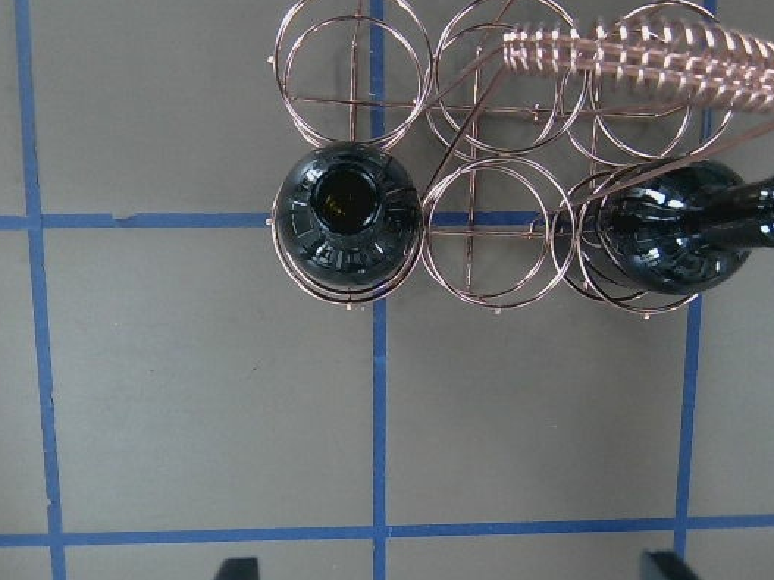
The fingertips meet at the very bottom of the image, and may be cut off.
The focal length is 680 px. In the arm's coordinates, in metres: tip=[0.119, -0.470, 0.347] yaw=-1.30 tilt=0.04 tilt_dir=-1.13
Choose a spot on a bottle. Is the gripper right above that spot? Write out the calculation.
Bottle: at (348, 212)
Where the gripper would land: (394, 360)
Gap right in the image: about -0.024 m
Gap up in the image: about 0.092 m
Image right, in the arm's axes = (cos(yaw), sin(yaw)) = (cos(-1.30), sin(-1.30)) = (0.267, -0.964)
Image up, in the arm's axes = (-sin(yaw), cos(yaw)) = (0.964, 0.267)
Move = gap right * image right + gap up * image up = -0.024 * (0.267, -0.964) + 0.092 * (0.964, 0.267) = (0.082, 0.048) m
New position = tip + move = (0.119, -0.470) + (0.082, 0.048) = (0.201, -0.422) m
Length of the move = sqrt(0.082^2 + 0.048^2) = 0.095 m
Lined up (within 0.02 m)? 0.095 >= 0.02, so no
